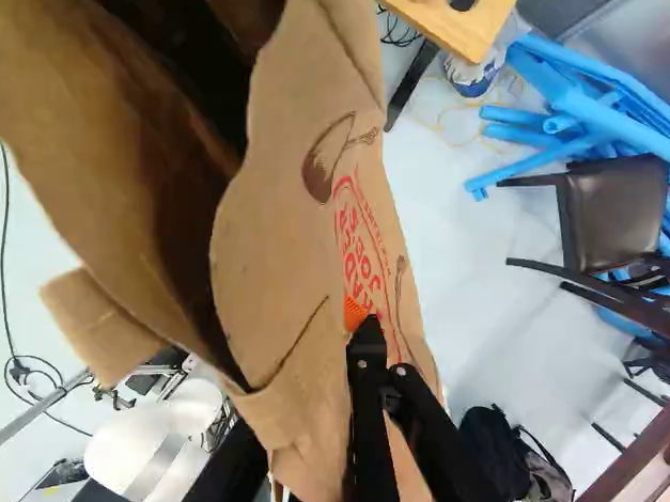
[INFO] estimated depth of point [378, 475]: 7.9 cm
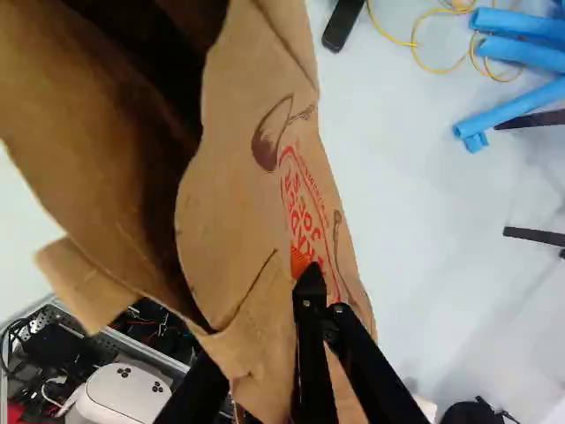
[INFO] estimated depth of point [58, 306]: 41.8 cm
